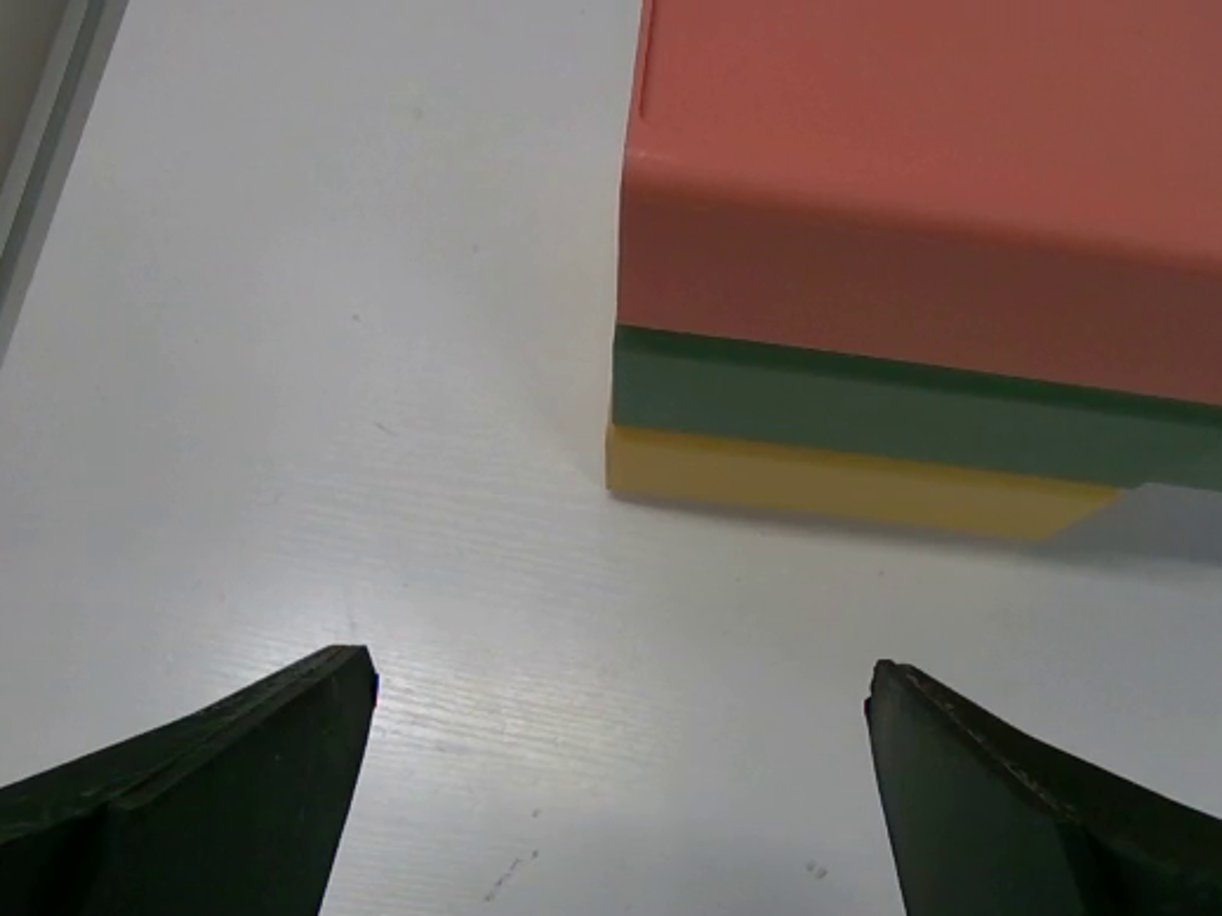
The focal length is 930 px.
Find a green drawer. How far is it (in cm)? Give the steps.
Location: (681, 382)
Opposite edges: (615, 375), (1213, 451)
Size in the image = sqrt((1213 - 615)**2 + (451 - 375)**2) = 603 px
Real size ~ 19.6 cm
Depth = focal length * real size / size in the image = 930 * 19.6 / 603 = 30.2 cm
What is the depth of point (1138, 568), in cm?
42.1
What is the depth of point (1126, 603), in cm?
41.7
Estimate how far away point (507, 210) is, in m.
0.444
